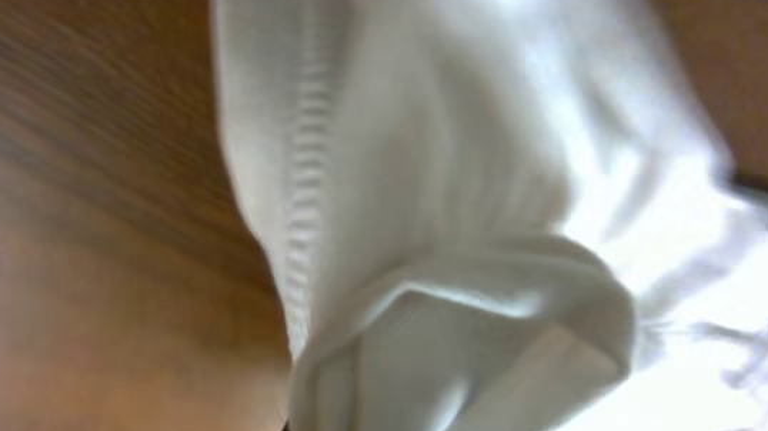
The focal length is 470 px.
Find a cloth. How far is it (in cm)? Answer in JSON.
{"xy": [477, 153], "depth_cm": 14.3}
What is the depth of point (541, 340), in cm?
18.2
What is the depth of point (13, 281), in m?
0.138
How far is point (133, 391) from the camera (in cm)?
16.3
